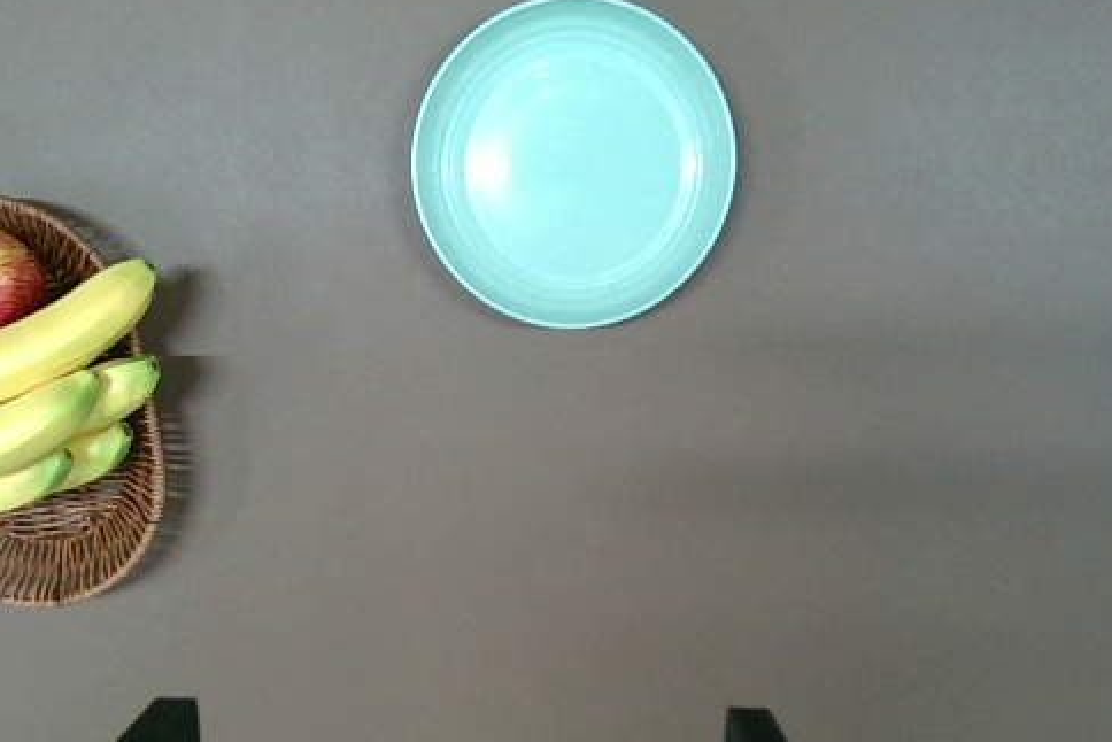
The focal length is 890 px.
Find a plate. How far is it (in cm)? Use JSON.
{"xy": [575, 141], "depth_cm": 56.0}
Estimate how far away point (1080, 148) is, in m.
0.551
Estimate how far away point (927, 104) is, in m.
0.550
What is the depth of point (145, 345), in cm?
60.3
